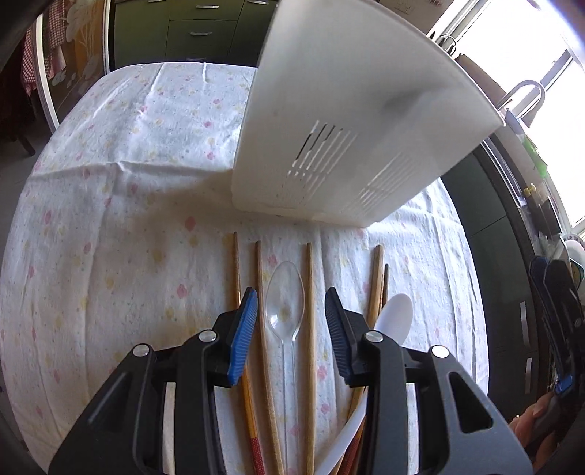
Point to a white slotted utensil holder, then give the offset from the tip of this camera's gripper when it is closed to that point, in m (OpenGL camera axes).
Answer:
[351, 120], offset (0.029, 0.091, 0.037)

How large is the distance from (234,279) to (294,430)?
0.12m

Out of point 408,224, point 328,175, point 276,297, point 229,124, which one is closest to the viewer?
point 328,175

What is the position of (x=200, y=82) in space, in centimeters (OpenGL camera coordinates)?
(-12.1, 21.1, -22.9)

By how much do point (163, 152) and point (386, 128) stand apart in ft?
0.58

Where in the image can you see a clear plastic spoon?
(285, 307)

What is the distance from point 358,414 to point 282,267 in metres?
0.13

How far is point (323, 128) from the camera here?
0.10m

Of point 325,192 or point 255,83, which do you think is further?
point 325,192

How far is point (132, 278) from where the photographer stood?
12.2 centimetres

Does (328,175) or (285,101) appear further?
(328,175)

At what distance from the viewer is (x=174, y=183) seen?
0.524 ft

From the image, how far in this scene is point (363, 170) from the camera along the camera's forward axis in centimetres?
12.8

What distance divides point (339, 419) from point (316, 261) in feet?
0.42

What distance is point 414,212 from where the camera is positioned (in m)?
0.25

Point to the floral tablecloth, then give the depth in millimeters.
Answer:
[120, 204], 137 millimeters

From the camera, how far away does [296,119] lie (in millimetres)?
94

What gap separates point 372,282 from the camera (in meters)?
0.19

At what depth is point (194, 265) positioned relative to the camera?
142 millimetres

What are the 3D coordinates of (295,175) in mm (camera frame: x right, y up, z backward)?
(3, 39, -133)

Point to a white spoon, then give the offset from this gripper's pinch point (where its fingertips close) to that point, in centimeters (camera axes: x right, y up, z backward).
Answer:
[392,318], offset (8.1, -2.7, -2.7)
